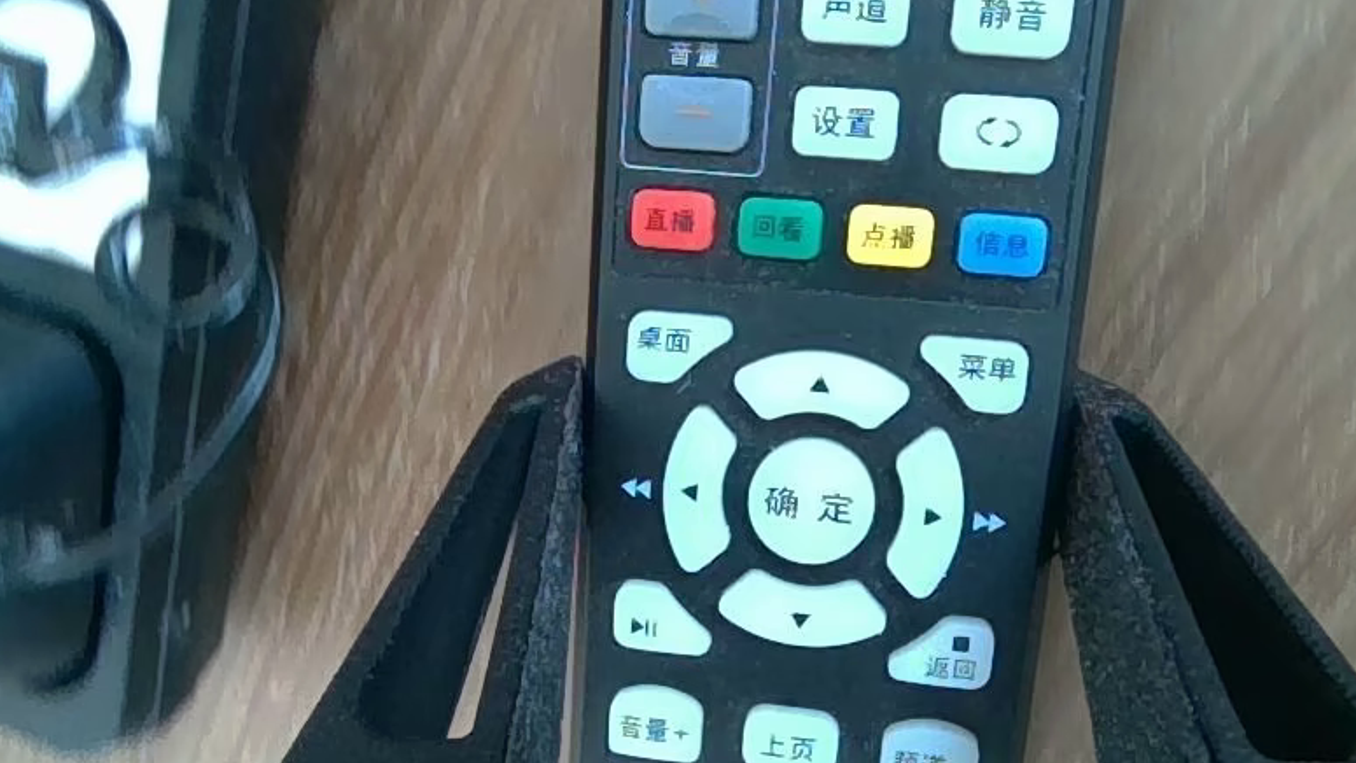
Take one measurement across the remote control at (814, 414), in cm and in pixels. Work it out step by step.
Real size ≈ 4.8 cm
Opposite edges: (590, 403), (1062, 428)
Size in the image = √((1062 - 590)² + (428 - 403)²) = 473 px
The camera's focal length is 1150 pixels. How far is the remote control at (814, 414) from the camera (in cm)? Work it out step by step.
Depth = focal length · real size / size in the image = 1150 · 4.8 / 473 = 11.7 cm
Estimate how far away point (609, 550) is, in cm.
12.3
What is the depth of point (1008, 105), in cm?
10.9
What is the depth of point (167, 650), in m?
0.161
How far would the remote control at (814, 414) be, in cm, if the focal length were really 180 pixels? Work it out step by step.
Depth = focal length · real size / size in the image = 180 · 4.8 / 473 = 1.8 cm
